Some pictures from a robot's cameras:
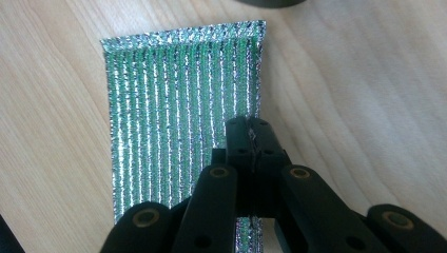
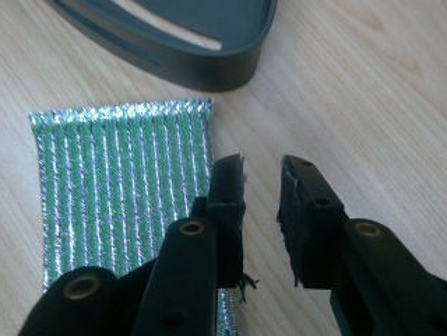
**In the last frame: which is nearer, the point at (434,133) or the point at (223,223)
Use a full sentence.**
Out of the point at (434,133) and the point at (223,223), closest to the camera is the point at (223,223).

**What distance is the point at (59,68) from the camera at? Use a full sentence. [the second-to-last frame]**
The point at (59,68) sits 147 mm from the camera.

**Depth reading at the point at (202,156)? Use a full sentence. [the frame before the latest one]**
The camera's distance to the point at (202,156) comes out to 125 mm.

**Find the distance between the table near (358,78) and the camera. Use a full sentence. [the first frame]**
The table near (358,78) lies at roughly 119 mm from the camera.

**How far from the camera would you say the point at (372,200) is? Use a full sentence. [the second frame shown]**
The depth of the point at (372,200) is 172 mm.

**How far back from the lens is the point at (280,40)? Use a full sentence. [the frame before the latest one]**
Seen from the camera, the point at (280,40) lies at a depth of 123 mm.

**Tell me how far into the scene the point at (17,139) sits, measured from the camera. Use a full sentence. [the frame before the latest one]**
The range from the camera to the point at (17,139) is 160 mm.

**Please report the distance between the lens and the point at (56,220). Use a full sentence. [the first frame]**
Looking through the camera, the point at (56,220) is about 163 mm away.

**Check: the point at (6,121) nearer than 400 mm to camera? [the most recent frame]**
yes

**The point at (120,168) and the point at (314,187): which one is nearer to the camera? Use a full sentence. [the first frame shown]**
Between the point at (120,168) and the point at (314,187), the lens is nearest to the point at (314,187).

